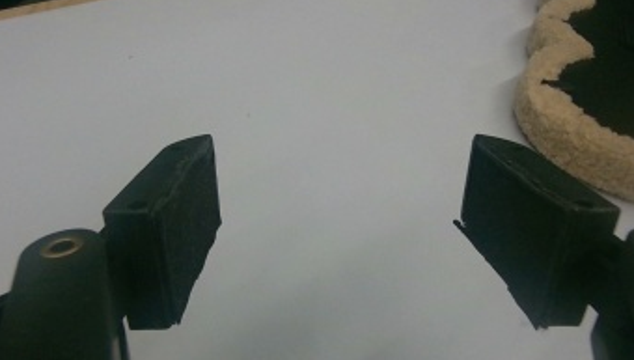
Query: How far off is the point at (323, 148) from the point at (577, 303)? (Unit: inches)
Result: 6.7in
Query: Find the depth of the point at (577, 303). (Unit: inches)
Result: 3.1in
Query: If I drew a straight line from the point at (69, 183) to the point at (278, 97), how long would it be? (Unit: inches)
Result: 5.2in
